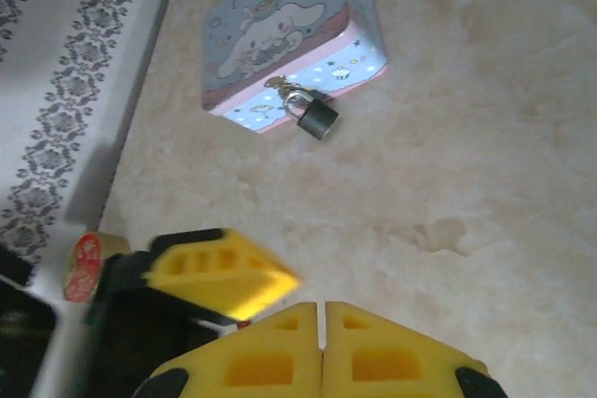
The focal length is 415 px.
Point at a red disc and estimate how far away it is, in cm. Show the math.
Location: (80, 270)
Opposite edges: (62, 293), (113, 235)
Span in the image = √((113 − 62)² + (293 − 235)²) = 77 px
Real span ≈ 10.3 cm
Depth = focal length × real span / span in the image = 415 × 10.3 / 77 = 55.5 cm
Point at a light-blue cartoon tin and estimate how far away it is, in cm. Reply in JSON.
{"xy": [288, 27], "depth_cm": 36.3}
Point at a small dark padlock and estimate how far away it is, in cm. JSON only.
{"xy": [317, 118], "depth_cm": 38.6}
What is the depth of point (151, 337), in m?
0.193
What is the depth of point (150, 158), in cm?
58.2
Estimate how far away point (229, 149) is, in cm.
48.3
